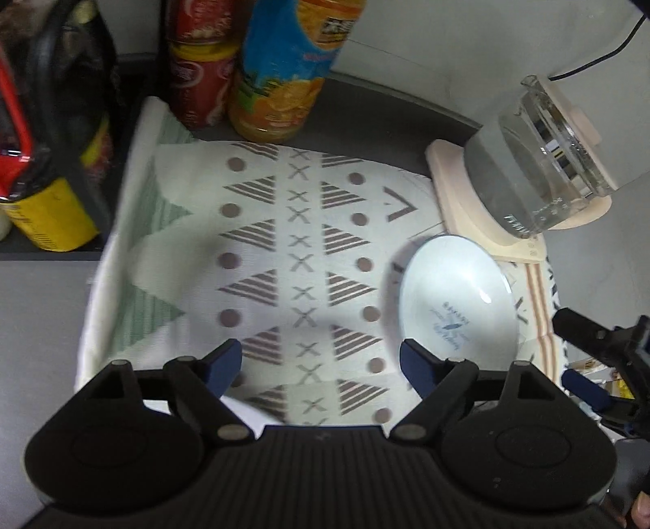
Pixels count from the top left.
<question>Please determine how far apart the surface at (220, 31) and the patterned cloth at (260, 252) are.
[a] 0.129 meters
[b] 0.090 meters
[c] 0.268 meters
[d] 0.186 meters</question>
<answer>d</answer>
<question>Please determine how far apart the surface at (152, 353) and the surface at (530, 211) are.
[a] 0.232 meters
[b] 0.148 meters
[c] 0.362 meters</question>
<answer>c</answer>
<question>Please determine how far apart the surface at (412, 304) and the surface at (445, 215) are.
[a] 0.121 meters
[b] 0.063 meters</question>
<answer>a</answer>
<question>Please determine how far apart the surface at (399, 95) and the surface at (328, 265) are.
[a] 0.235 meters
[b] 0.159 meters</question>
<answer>a</answer>
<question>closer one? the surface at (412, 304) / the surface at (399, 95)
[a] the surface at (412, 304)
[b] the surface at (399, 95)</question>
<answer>a</answer>
